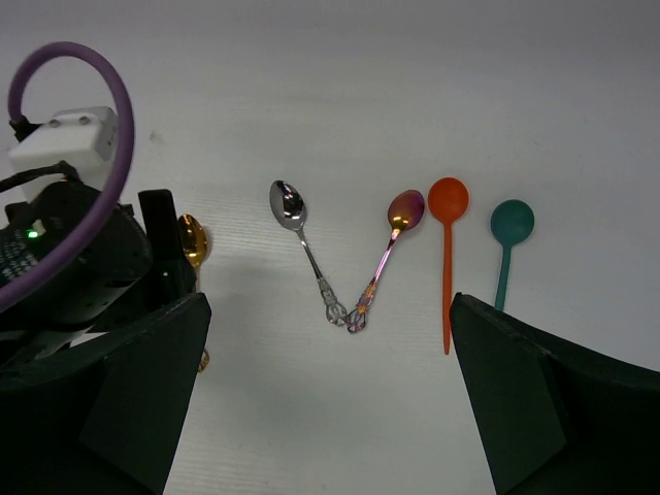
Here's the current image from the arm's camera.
Suppose someone nudged the rainbow-tinted spoon at (406, 208) farther from the gripper. In the camera's view, would it shift left or right?
A: right
B: left
=> A
In a mirror-image copy of the picture, is the gold spoon at (191, 231) farther left than the orange spoon at (448, 201)?
A: no
B: yes
=> A
Which side of the orange spoon at (448, 201) would I tap, left or right as seen in the image, to move it closer to the gold spoon at (191, 231)?
A: left
B: right
=> B
Would a leftward sideways sweep of the gripper, in the camera's view, be the direction that could clip the teal spoon at (512, 219)?
A: yes
B: no
=> B
With the camera held level facing north, which way from centre lies the teal spoon at (512, 219), east or west?
A: west
B: east
=> B
